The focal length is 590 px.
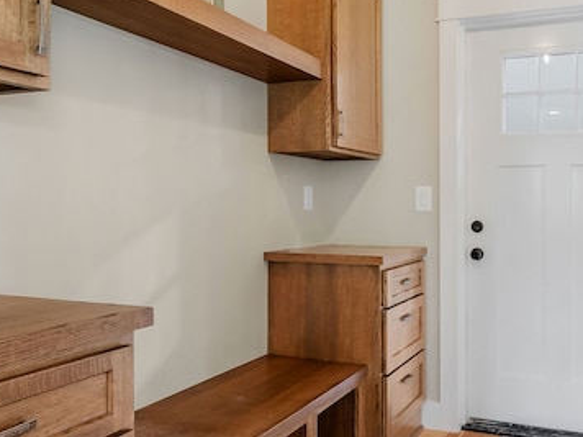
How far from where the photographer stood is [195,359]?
2197mm

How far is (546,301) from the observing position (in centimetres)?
270

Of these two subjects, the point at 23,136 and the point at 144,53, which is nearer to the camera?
the point at 23,136

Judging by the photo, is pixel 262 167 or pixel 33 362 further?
pixel 262 167

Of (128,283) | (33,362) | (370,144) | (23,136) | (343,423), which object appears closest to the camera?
(33,362)

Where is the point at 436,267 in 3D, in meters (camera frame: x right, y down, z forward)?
(0.71, 0.24, 2.86)

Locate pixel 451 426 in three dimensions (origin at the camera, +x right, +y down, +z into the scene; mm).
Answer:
(772, 1005, 2808)

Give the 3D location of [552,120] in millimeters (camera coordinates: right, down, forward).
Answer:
(1233, -465, 2672)

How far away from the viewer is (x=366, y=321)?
2.37 m

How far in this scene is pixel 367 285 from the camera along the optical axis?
236 cm

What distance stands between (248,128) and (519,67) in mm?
1355

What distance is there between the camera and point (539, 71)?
271cm

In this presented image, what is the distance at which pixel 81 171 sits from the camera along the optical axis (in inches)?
69.7

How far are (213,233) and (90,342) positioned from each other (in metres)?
1.19

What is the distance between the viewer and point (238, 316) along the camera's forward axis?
2416mm

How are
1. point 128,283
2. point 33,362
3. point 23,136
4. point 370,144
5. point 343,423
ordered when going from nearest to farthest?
1. point 33,362
2. point 23,136
3. point 128,283
4. point 343,423
5. point 370,144

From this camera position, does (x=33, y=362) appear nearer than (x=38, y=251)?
Yes

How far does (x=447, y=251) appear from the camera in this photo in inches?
111

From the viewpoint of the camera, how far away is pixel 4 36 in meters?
1.19

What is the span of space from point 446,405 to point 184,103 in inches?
73.3

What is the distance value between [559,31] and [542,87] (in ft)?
0.88

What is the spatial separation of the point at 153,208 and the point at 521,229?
1.72 m

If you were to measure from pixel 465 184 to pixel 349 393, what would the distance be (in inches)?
46.8
